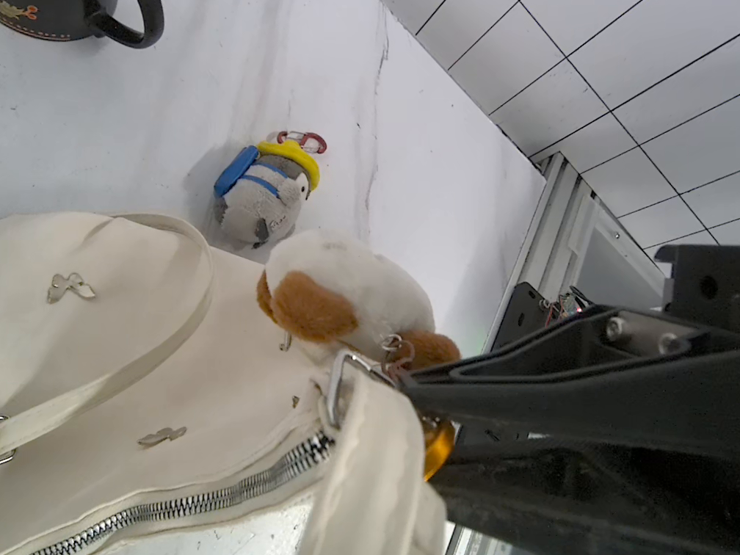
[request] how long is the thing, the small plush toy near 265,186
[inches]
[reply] ~3.9 in.
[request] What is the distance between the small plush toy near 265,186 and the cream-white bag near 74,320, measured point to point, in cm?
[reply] ~15.1 cm.
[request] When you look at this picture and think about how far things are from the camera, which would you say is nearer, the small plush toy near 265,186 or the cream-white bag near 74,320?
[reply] The cream-white bag.
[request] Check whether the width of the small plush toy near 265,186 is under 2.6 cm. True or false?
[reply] False.
